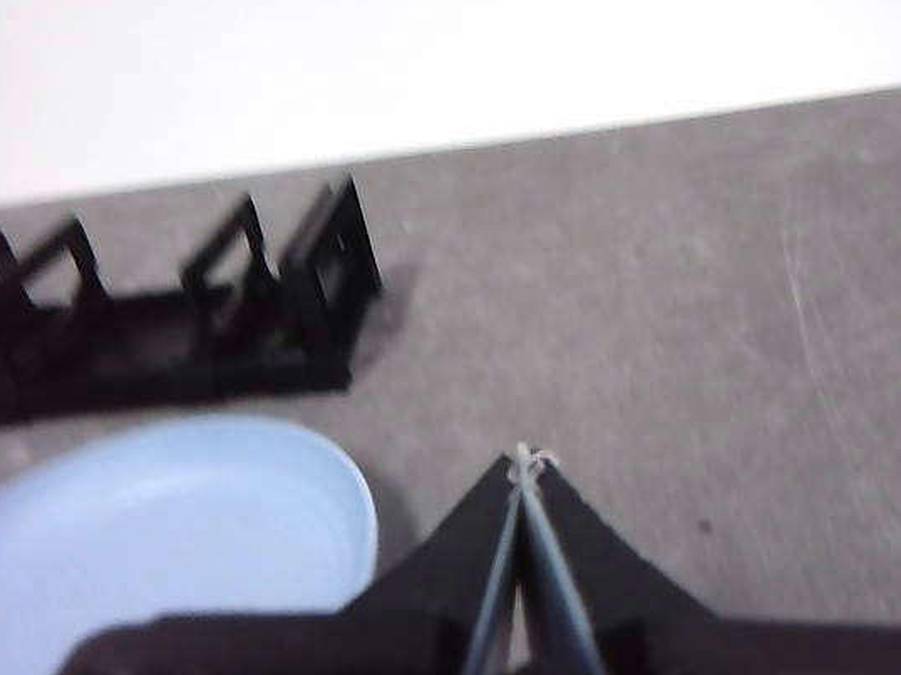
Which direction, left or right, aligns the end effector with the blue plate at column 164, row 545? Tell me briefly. My answer: left.
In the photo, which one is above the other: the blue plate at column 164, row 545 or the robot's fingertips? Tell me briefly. In the photo, the robot's fingertips are above the blue plate at column 164, row 545.
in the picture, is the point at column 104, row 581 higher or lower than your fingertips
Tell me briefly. The point at column 104, row 581 is lower in the picture.
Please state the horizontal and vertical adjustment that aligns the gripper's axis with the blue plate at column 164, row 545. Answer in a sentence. You'd move 156 millimeters left and 134 millimeters down.
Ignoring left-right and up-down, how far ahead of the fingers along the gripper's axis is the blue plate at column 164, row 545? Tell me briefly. Still 156 millimeters.
